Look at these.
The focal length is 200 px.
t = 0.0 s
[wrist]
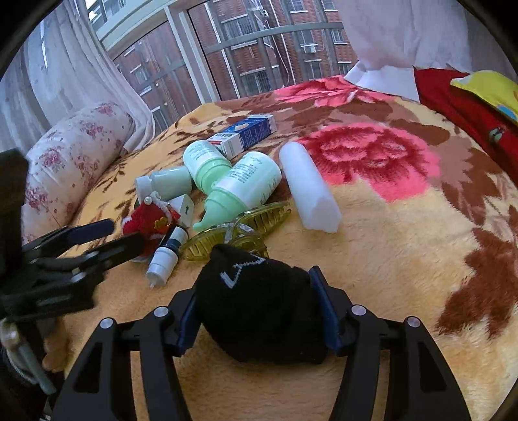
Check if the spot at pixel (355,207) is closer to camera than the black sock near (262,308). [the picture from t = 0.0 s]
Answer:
No
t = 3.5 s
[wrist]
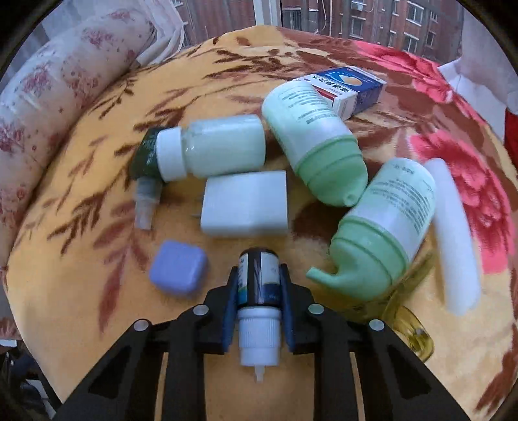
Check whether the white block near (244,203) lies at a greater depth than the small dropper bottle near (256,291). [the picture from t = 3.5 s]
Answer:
Yes
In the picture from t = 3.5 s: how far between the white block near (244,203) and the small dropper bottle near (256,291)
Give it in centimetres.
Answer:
Approximately 5.0 cm
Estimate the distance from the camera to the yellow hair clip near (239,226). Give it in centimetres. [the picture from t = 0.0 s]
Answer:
Approximately 14.5 cm
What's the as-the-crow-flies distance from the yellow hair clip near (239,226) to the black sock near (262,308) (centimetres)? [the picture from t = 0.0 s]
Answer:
Approximately 7.4 cm
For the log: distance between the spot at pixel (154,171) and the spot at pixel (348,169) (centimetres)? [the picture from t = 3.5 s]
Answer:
Approximately 12.9 cm
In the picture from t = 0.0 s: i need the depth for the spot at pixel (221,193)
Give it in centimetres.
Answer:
Approximately 16.6 cm
